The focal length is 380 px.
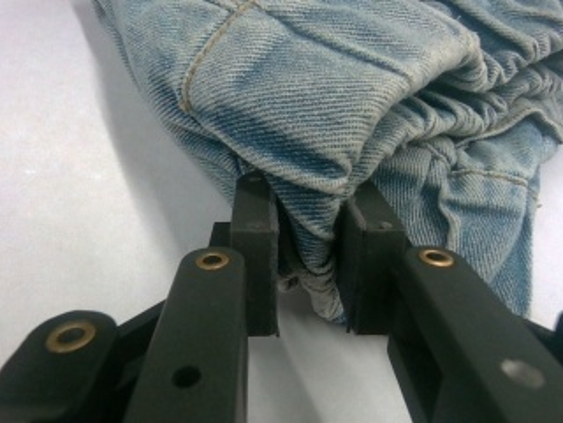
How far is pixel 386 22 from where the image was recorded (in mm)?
85

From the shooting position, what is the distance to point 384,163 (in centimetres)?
10.2

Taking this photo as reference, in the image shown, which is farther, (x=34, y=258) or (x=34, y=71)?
(x=34, y=71)

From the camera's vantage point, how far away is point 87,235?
11.2 centimetres

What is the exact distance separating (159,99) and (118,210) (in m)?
0.042

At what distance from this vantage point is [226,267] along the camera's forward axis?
0.071 meters

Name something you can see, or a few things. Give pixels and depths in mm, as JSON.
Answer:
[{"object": "jeans", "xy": [315, 159], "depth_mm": 80}]

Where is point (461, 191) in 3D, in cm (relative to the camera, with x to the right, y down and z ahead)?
(4.8, -0.5, 10.3)

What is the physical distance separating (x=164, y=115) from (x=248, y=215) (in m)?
0.037

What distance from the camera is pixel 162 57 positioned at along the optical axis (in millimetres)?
91

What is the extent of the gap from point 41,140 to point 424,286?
127 millimetres

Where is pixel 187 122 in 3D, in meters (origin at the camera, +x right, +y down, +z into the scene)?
(-0.023, -0.021, 0.092)

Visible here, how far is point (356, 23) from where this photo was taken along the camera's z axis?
84 millimetres

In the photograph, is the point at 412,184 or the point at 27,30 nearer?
the point at 412,184

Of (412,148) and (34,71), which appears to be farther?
(34,71)

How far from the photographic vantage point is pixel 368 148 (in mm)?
88

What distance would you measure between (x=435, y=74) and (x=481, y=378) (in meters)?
0.062

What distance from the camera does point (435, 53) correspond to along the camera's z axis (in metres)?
0.084
